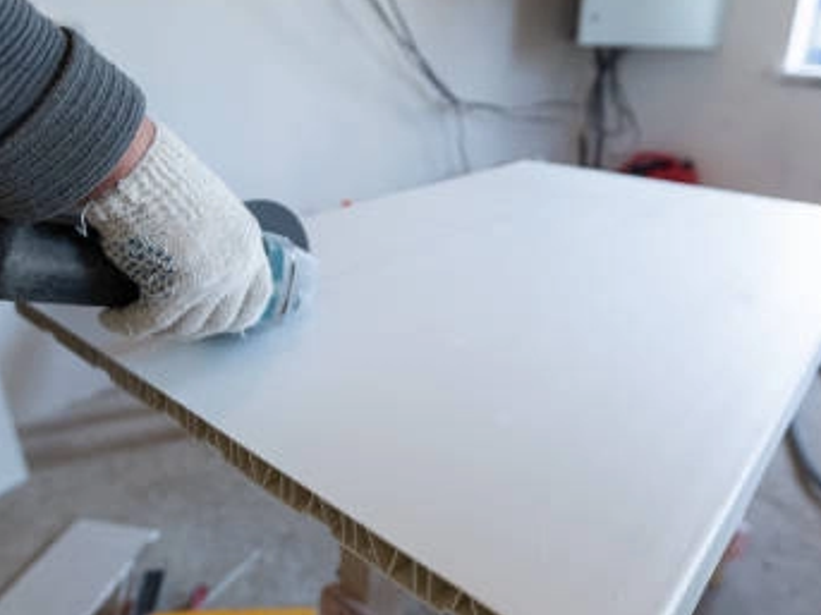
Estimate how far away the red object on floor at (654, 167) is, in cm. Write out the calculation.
Edges: (619, 167), (700, 180)
Actual span ≈ 34.7 cm
Span in pixels = √((700 - 619)² + (180 - 167)²) = 82 px
Focal length ≈ 610 px
Depth = focal length · actual span / span in pixels = 610 · 34.7 / 82 = 258.1 cm
